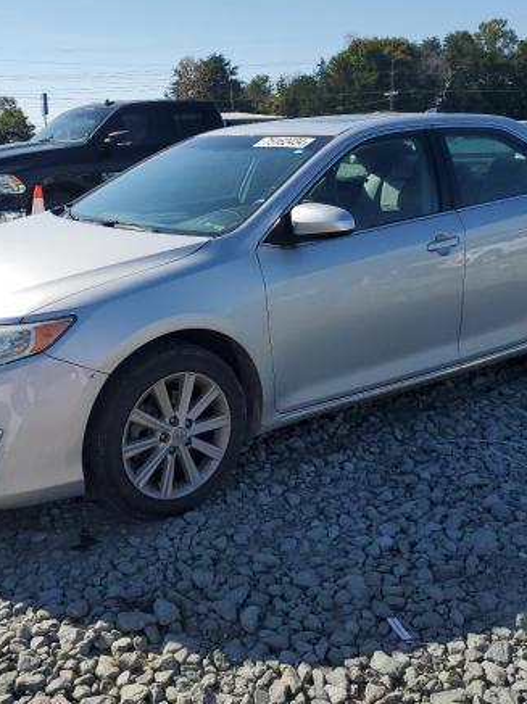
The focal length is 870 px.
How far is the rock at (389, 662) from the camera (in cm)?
270.5
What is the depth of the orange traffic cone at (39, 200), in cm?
986.3
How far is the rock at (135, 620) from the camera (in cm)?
294.6
